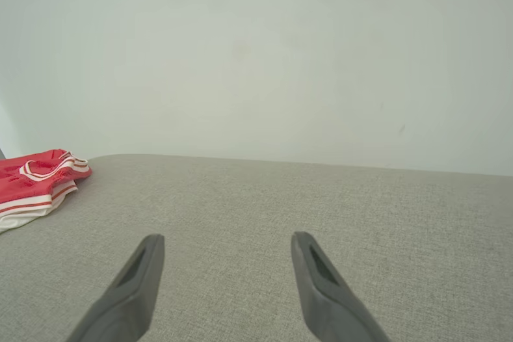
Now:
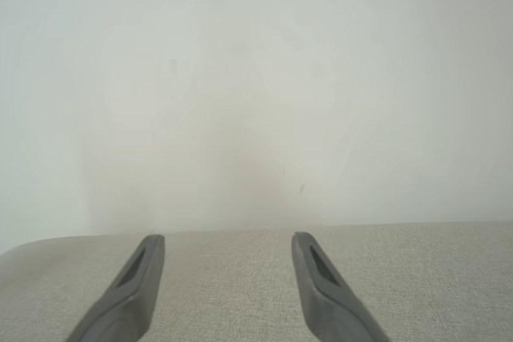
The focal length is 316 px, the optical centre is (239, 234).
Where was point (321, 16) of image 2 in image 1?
out of view
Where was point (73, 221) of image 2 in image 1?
[145, 138]
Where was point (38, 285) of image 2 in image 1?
[123, 191]
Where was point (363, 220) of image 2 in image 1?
[471, 168]
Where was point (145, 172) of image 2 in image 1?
[228, 90]
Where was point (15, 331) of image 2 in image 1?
[107, 232]
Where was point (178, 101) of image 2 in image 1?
[279, 5]
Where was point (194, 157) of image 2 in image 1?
[286, 75]
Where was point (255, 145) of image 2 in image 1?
[361, 65]
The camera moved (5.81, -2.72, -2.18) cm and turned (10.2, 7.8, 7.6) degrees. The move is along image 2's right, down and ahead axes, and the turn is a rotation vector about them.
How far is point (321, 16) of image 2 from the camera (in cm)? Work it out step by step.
In image 1: out of view, so can't triangulate
Depth ≈ 44.2 cm
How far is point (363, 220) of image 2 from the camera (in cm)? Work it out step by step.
In image 1: (471, 168)
Lens distortion: too large to triangulate
Depth ≈ 55.4 cm
